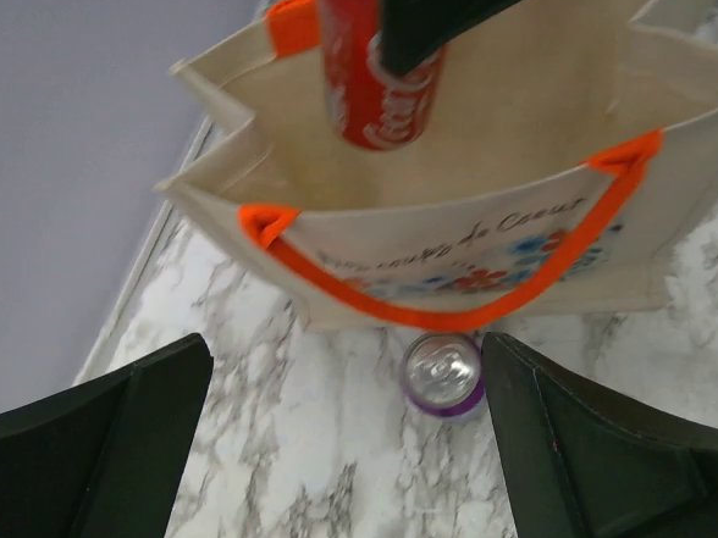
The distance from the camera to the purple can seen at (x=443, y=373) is 33.6cm.
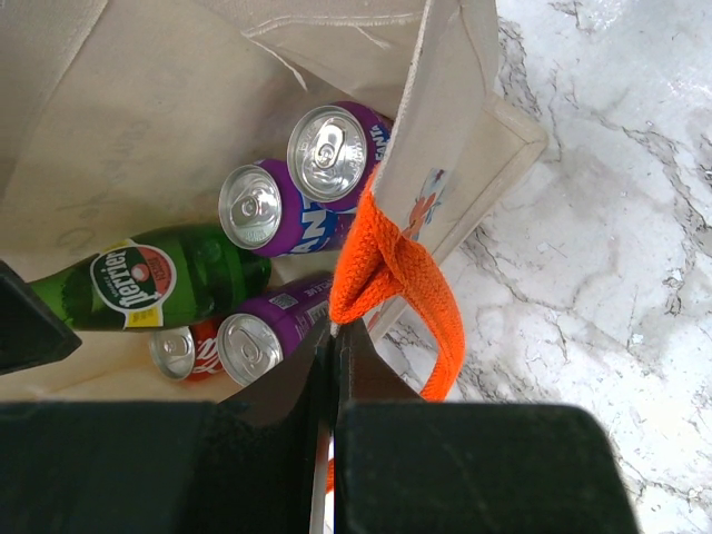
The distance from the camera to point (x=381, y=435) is 3.2cm.
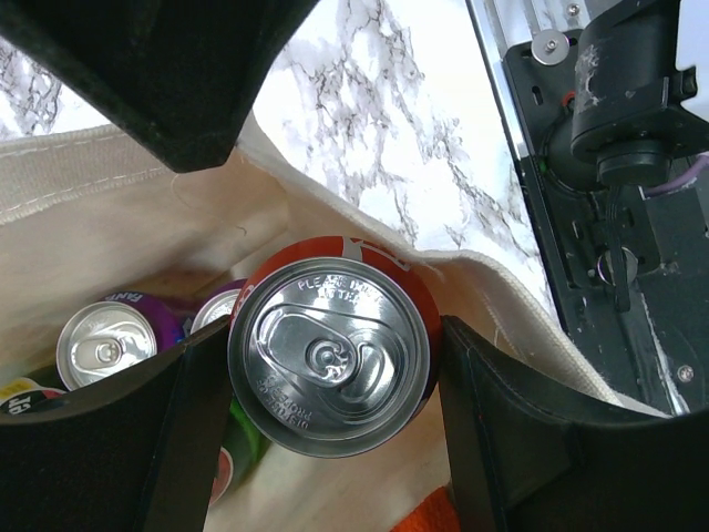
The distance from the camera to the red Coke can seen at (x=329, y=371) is 11.3cm.
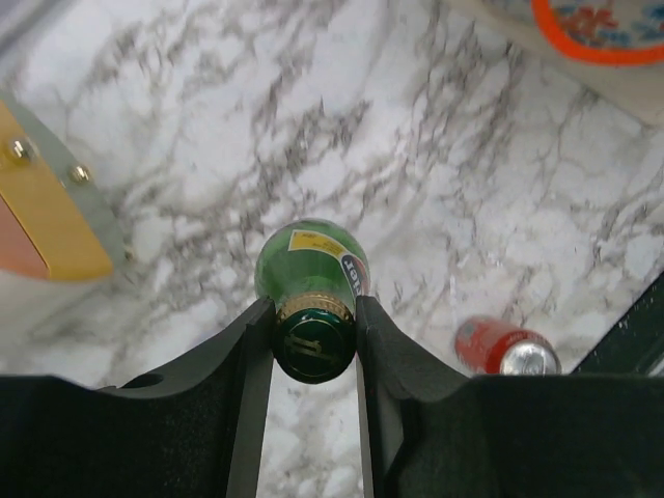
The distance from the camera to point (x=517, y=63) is 46.5cm.
